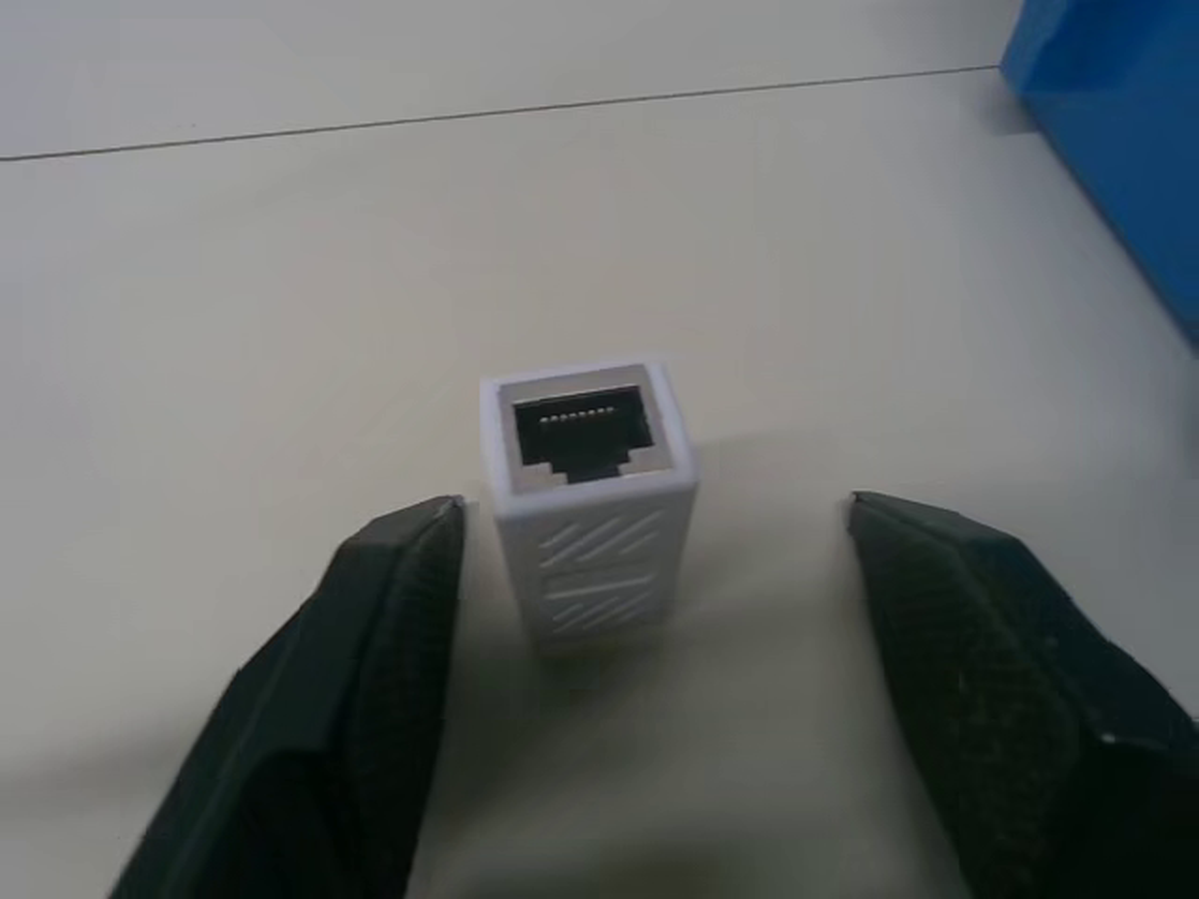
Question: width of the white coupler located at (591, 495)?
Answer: 2.1 centimeters.

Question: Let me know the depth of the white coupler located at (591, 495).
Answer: 7.5 centimeters.

